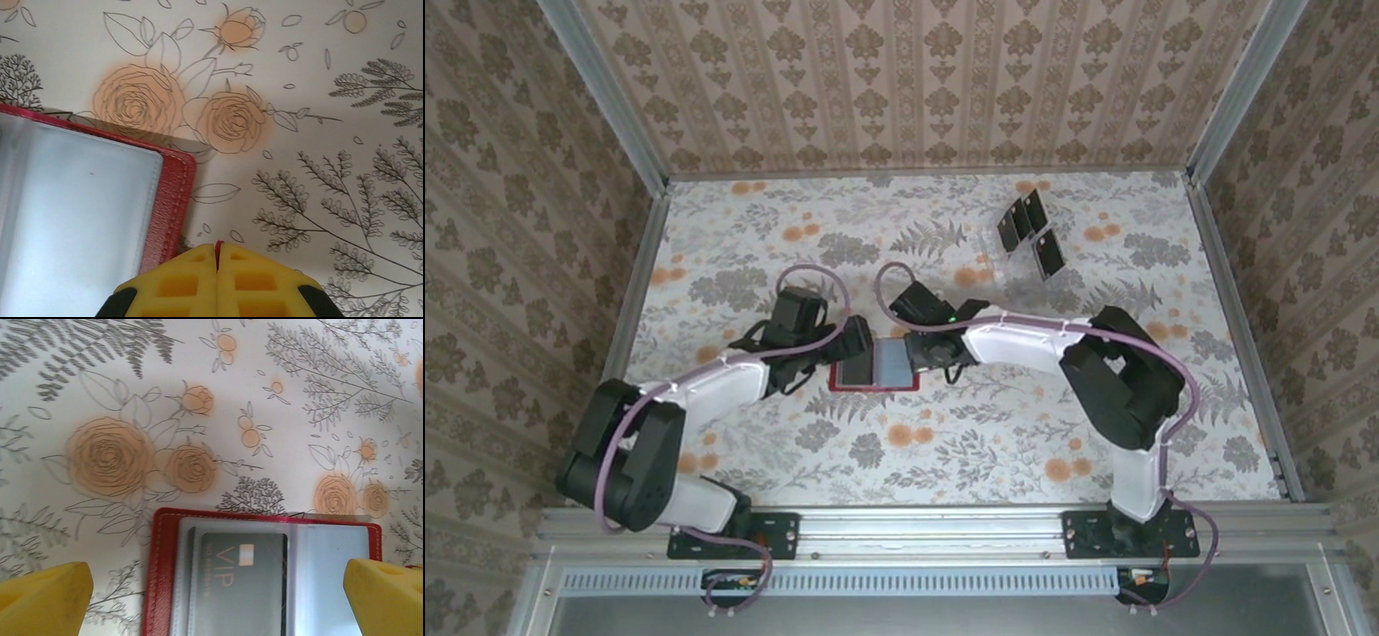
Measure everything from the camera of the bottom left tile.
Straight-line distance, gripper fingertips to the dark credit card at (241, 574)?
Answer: About 57mm.
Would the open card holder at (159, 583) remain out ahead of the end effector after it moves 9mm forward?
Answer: yes
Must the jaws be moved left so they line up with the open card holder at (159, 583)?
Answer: yes
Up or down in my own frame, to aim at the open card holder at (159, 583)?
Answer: Down from the camera's view.
